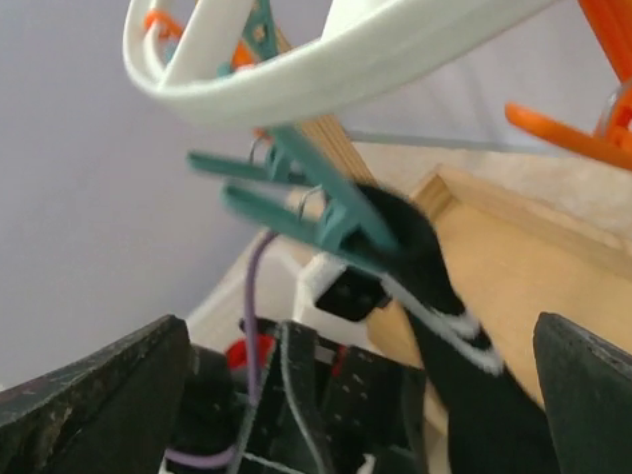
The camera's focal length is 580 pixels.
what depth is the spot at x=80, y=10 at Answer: Approx. 80.2 cm
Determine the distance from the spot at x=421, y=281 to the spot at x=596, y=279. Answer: Approx. 40.8 cm
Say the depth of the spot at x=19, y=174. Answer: Approx. 79.6 cm
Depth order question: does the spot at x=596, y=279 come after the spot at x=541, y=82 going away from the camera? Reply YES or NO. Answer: NO
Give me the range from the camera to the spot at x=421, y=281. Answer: Approx. 20.0 cm
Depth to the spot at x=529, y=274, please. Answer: Approx. 58.3 cm
